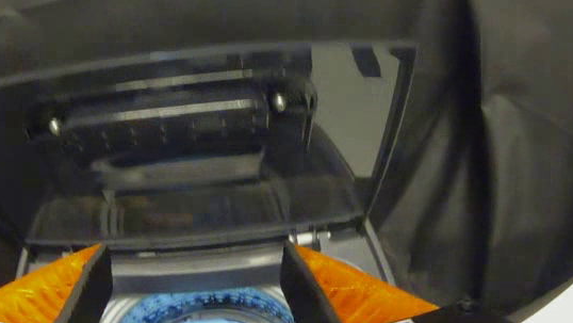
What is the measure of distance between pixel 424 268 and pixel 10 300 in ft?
3.459

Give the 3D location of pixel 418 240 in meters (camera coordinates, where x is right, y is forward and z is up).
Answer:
(0.416, 0.981, -0.288)

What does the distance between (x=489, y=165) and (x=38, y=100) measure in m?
0.880

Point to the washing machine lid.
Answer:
(172, 145)

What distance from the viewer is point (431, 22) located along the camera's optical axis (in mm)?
733

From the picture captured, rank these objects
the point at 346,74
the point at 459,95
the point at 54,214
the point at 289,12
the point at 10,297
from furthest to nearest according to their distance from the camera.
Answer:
the point at 459,95
the point at 289,12
the point at 54,214
the point at 346,74
the point at 10,297

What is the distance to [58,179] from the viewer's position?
0.246 m

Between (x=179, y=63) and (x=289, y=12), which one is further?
(x=289, y=12)

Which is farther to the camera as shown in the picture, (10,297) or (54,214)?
(54,214)

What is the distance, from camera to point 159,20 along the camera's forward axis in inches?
23.86

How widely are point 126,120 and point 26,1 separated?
0.591 metres

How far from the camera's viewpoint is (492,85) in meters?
0.685

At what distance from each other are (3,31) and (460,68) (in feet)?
3.586

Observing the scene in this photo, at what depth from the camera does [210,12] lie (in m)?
0.620

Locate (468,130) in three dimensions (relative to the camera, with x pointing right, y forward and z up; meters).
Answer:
(0.488, 0.811, 0.067)

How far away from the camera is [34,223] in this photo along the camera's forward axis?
0.277 metres

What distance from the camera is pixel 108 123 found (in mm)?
209

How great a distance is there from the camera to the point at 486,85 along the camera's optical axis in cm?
69.4
